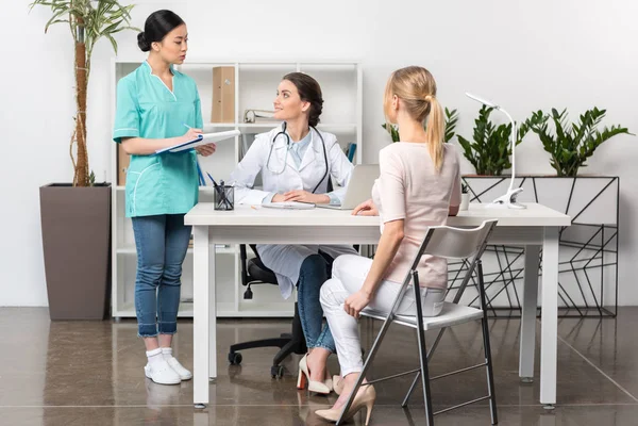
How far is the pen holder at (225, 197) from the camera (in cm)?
371.1
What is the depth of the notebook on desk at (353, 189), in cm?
366.4
